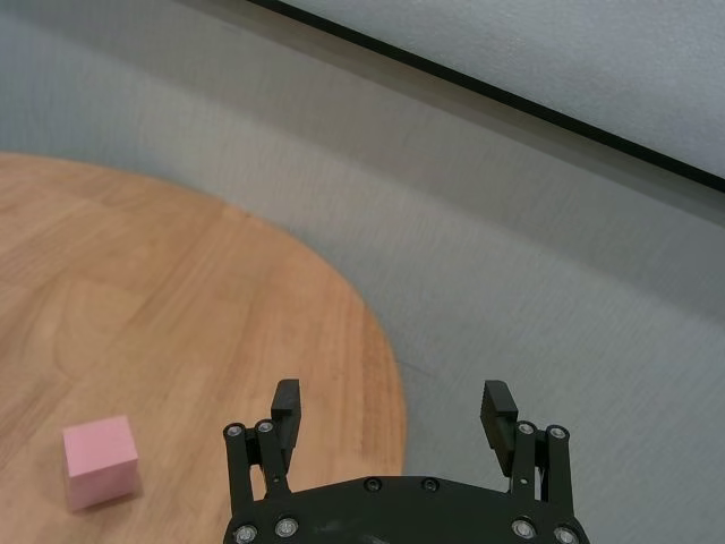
how far away is pixel (284, 315) from the camera in this shot
Give it in cm. Number only.

42.6

how far away is pixel (463, 162) from the camera in this shot
Give it in cm. Number only.

49.9

how far away is pixel (656, 86) from the camera in this shot
Give it in cm. Number only.

40.7

